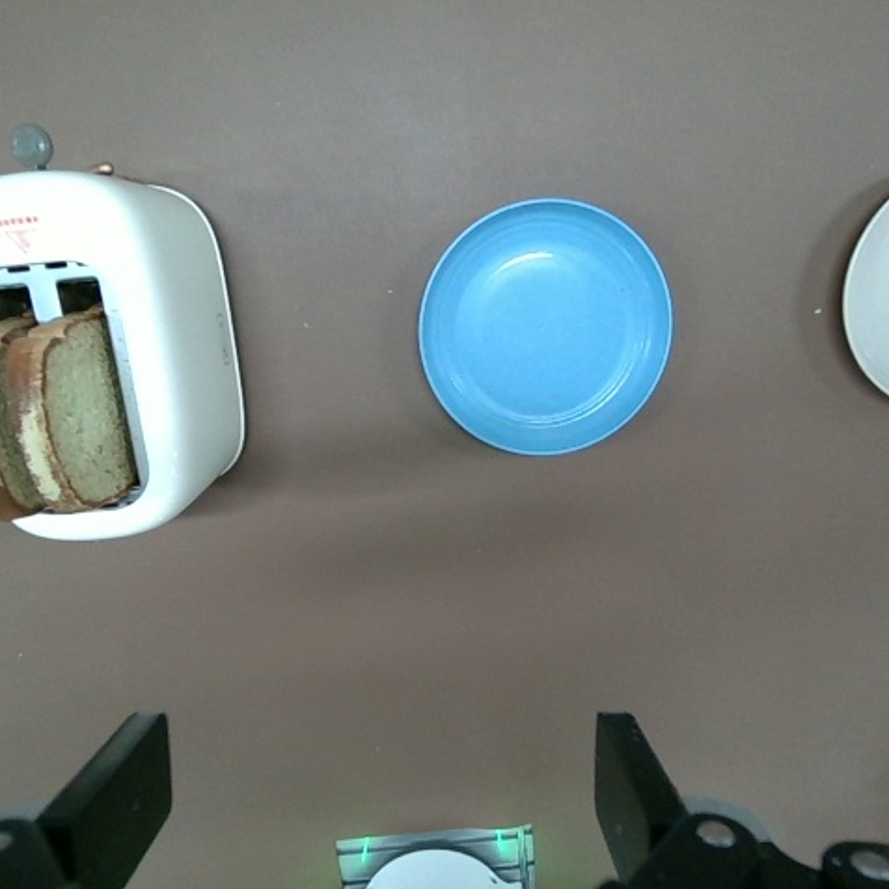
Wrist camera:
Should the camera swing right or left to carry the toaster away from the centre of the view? right
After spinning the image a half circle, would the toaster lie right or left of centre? right
